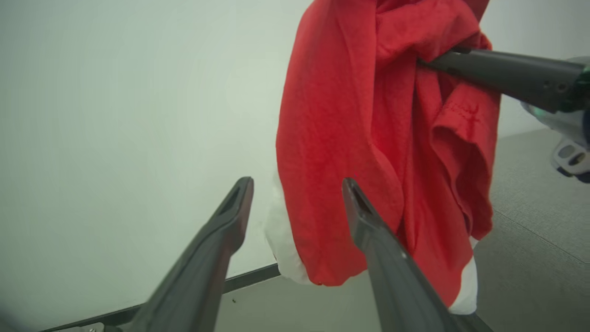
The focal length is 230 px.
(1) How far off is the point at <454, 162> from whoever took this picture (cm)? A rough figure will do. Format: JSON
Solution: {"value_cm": 14}
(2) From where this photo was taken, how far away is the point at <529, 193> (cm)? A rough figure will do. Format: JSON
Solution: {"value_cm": 42}
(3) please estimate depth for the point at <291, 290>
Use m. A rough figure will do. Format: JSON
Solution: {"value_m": 0.64}
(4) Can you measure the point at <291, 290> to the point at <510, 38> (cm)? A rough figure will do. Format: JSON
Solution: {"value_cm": 95}
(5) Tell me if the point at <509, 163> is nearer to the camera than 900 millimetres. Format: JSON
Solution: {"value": true}
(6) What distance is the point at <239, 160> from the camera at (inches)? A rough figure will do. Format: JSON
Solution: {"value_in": 20}
